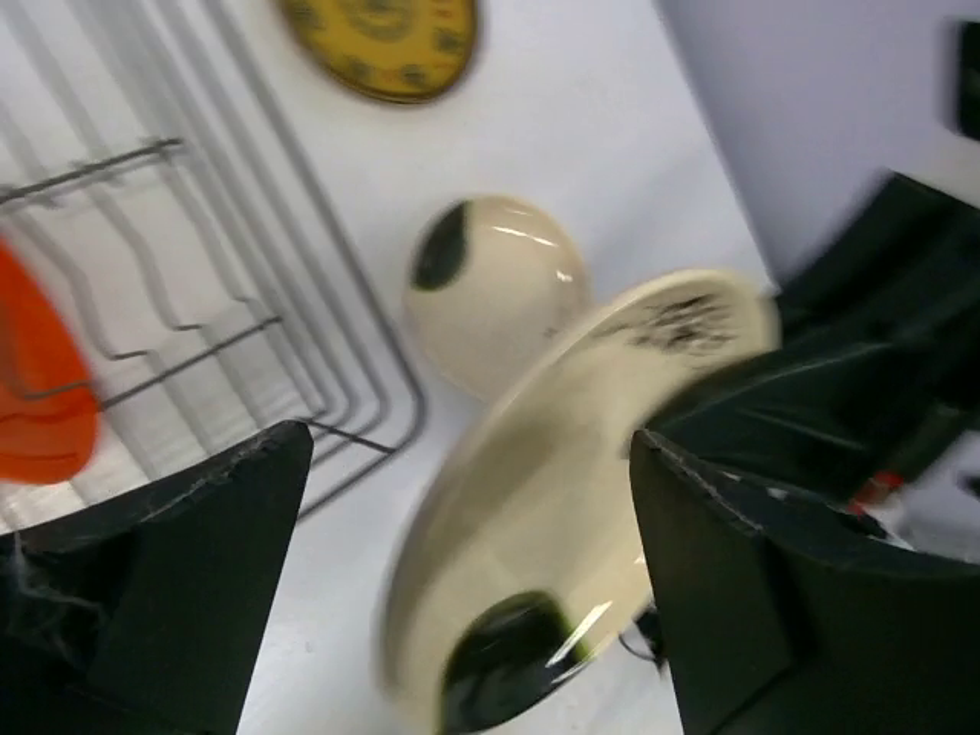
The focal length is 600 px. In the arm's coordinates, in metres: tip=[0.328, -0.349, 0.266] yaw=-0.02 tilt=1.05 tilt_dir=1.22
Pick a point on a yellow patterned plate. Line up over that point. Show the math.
Yellow patterned plate: pixel (392, 49)
Going straight down, the gripper lands at: (465, 440)
Gap right in the image ≈ 0.061 m (as if seen from straight overhead; perspective puts the point's pixel left of the landing spot)
Gap up in the image ≈ 0.252 m
Image right, in the arm's axes = (cos(yaw), sin(yaw)) = (cos(-0.02), sin(-0.02)) = (1.000, -0.020)
Image up, in the arm's axes = (-sin(yaw), cos(yaw)) = (0.020, 1.000)
Move = gap right * image right + gap up * image up = 0.061 * (1.000, -0.020) + 0.252 * (0.020, 1.000) = (0.066, 0.251) m
New position = tip + move = (0.328, -0.349) + (0.066, 0.251) = (0.394, -0.098) m
Distance to move = sqrt(0.066^2 + 0.251^2) = 0.260 m
Lined up already (within 0.02 m)? 0.260 >= 0.02, so no
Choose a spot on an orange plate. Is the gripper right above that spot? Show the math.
Orange plate: pixel (46, 447)
Going straight down, the gripper lands at: (465, 440)
Gap right in the image ≈ -0.109 m
Gap up in the image ≈ -0.008 m
Image right, in the arm's axes = (cos(yaw), sin(yaw)) = (cos(-0.02), sin(-0.02)) = (1.000, -0.020)
Image up, in the arm's axes = (-sin(yaw), cos(yaw)) = (0.020, 1.000)
Move = gap right * image right + gap up * image up = -0.109 * (1.000, -0.020) + (-0.008) * (0.020, 1.000) = (-0.109, -0.006) m
New position = tip + move = (0.328, -0.349) + (-0.109, -0.006) = (0.219, -0.355) m
Distance to move = sqrt((-0.109)^2 + (-0.006)^2) = 0.109 m
Lined up (within 0.02 m)? 0.109 >= 0.02, so no
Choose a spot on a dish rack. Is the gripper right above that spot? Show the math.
Dish rack: pixel (169, 213)
Going straight down, the gripper lands at: (465, 440)
Gap right in the image ≈ -0.066 m
Gap up in the image ≈ 0.121 m
Image right, in the arm's axes = (cos(yaw), sin(yaw)) = (cos(-0.02), sin(-0.02)) = (1.000, -0.020)
Image up, in the arm's axes = (-sin(yaw), cos(yaw)) = (0.020, 1.000)
Move = gap right * image right + gap up * image up = -0.066 * (1.000, -0.020) + 0.121 * (0.020, 1.000) = (-0.064, 0.122) m
New position = tip + move = (0.328, -0.349) + (-0.064, 0.122) = (0.264, -0.227) m
Distance to move = sqrt((-0.064)^2 + 0.122^2) = 0.138 m
Lined up (within 0.02 m)? 0.138 >= 0.02, so no
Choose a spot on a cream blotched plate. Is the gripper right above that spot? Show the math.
Cream blotched plate: pixel (498, 284)
Going straight down, the gripper lands at: (465, 440)
Gap right in the image ≈ 0.152 m
Gap up in the image ≈ 0.106 m
Image right, in the arm's axes = (cos(yaw), sin(yaw)) = (cos(-0.02), sin(-0.02)) = (1.000, -0.020)
Image up, in the arm's axes = (-sin(yaw), cos(yaw)) = (0.020, 1.000)
Move = gap right * image right + gap up * image up = 0.152 * (1.000, -0.020) + 0.106 * (0.020, 1.000) = (0.154, 0.103) m
New position = tip + move = (0.328, -0.349) + (0.154, 0.103) = (0.482, -0.246) m
Distance to move = sqrt(0.154^2 + 0.103^2) = 0.185 m
Lined up (within 0.02 m)? 0.185 >= 0.02, so no
